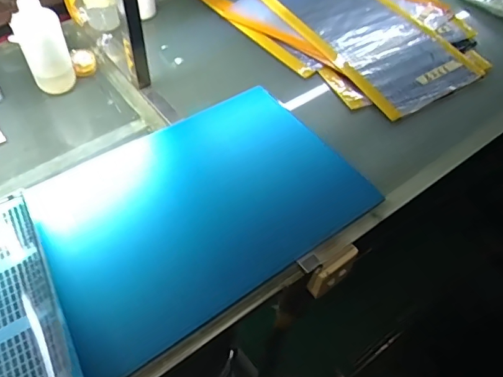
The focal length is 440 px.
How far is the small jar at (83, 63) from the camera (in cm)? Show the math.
Opposite edges: (83, 49), (83, 77)
Actual span ≈ 5.7 cm
Apparent span = 77 - 49 = 28 px
Distance = focal length · actual span / apparent span = 440 · 5.7 / 28 = 89.6 cm
